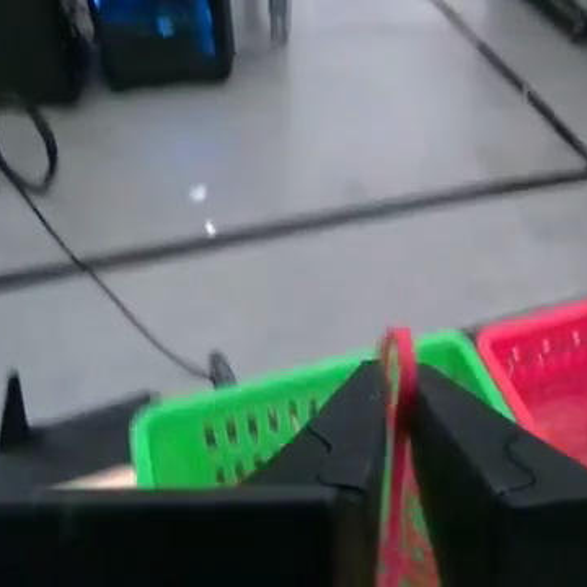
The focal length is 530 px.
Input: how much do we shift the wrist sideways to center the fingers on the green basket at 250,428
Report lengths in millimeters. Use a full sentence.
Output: The side offset from the fingertips to the green basket at 250,428 works out to 44 millimeters left.
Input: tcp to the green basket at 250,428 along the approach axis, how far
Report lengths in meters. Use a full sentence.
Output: Measured along the approach axis, the fingertips are short of the green basket at 250,428 by 0.055 meters.
